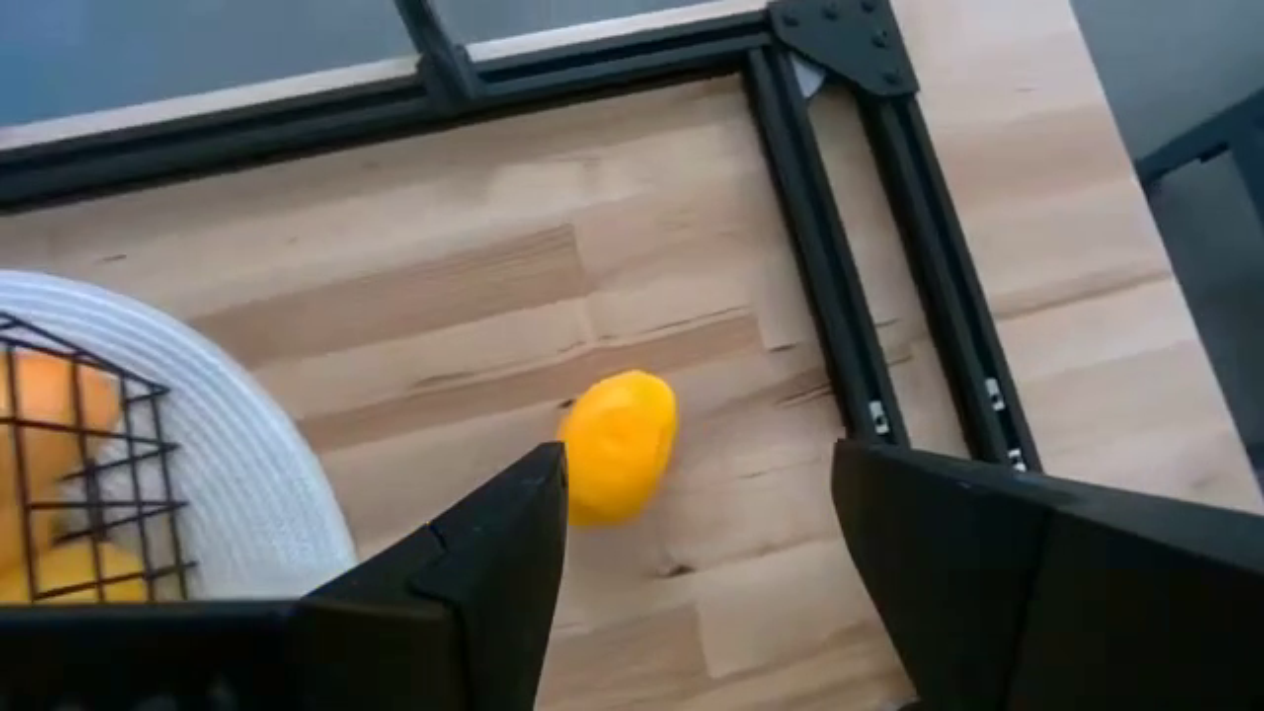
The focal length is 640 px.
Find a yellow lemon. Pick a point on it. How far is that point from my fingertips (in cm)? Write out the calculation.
Where the fingertips would meet: pixel (706, 466), depth ≈ 10.9 cm
Yellow lemon: pixel (617, 433), depth ≈ 25.1 cm
Ahead = object depth - fingertip depth = 25.1 - 10.9 = 14.2 cm
Right of the fingertips ≈ -2.1 cm
Down from the fingertips ≈ 1.1 cm
Straight-line distance = sqrt(ahead^2 + right^2 + down^2) = sqrt(14.2^2 + (-2.1)^2 + 1.1^2) = 14.4 cm
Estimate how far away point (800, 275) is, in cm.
31.5
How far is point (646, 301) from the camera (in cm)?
30.8
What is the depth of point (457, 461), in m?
0.29
